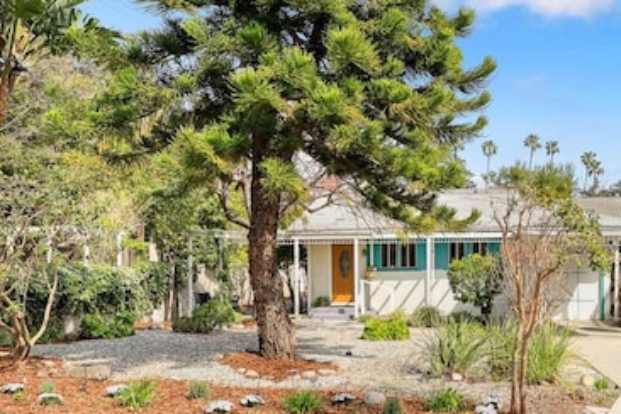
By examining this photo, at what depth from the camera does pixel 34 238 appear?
9385 mm

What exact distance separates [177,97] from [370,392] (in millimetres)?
4353

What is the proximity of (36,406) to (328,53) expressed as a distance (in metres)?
4.91

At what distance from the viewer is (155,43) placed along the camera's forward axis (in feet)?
30.5

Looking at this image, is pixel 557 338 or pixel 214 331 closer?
pixel 557 338

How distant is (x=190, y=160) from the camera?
7969mm

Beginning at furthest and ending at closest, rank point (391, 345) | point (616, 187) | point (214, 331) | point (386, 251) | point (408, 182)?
point (616, 187)
point (386, 251)
point (214, 331)
point (391, 345)
point (408, 182)

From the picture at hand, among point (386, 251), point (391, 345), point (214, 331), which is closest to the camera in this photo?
point (391, 345)

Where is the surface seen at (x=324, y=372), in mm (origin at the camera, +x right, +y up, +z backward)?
(219, -2322, -9721)

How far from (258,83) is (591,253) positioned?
5.25 meters

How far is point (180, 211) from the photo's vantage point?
18.3 m

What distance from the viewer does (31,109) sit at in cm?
1731

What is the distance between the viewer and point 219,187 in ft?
35.0

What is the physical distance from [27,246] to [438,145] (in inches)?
222

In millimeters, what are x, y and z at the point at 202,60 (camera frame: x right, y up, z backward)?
(-1328, 1841, -8773)

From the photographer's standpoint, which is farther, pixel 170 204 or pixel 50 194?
pixel 170 204

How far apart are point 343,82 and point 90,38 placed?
324 centimetres

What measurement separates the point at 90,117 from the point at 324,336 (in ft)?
26.3

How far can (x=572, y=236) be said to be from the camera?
792cm

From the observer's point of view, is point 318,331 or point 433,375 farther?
point 318,331

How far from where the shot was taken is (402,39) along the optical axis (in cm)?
844

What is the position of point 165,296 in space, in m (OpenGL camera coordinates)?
(-3.94, -2.44, -19.54)

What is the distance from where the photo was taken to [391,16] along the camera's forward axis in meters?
8.18
